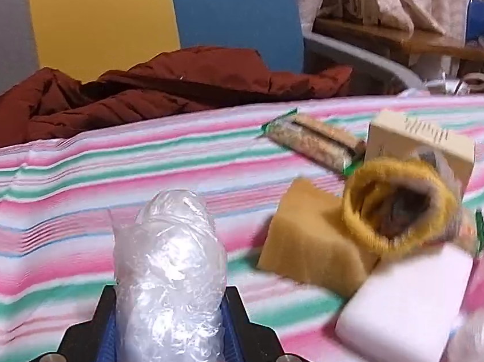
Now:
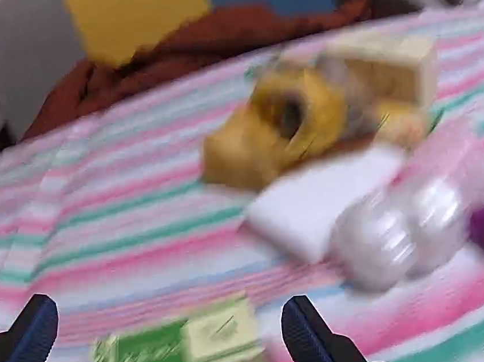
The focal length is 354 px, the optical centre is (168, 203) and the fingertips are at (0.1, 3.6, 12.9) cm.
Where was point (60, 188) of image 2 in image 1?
[22, 233]
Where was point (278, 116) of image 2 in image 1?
[375, 206]
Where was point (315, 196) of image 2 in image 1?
[419, 303]
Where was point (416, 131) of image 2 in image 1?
[472, 232]
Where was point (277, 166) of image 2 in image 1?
[368, 261]
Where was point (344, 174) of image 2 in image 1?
[435, 274]
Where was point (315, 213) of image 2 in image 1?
[422, 322]
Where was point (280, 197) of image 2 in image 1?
[381, 301]
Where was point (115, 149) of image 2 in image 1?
[102, 194]
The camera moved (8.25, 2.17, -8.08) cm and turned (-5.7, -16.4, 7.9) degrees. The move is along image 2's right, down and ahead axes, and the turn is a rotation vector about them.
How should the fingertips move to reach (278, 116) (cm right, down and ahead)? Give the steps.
Same point in image 1: (375, 206)
Lens distortion: too large to triangulate
Estimated depth ≈ 20.0 cm
Right of the camera ≈ 6.6 cm
Down from the camera ≈ -5.3 cm
Offset = (right, down, depth) − fingertips = (6.6, -5.3, 20.0) − (0.1, 3.6, 12.9) = (6.5, -8.9, 7.1) cm
Is that point where the fingertips would close? no
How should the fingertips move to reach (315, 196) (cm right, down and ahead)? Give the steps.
Same point in image 1: (419, 303)
Lens distortion: too large to triangulate
Estimated depth ≈ 18.3 cm
Right of the camera ≈ 8.1 cm
Down from the camera ≈ -0.4 cm
Offset = (right, down, depth) − fingertips = (8.1, -0.4, 18.3) − (0.1, 3.6, 12.9) = (8.0, -4.0, 5.4) cm
Is that point where the fingertips would close? no
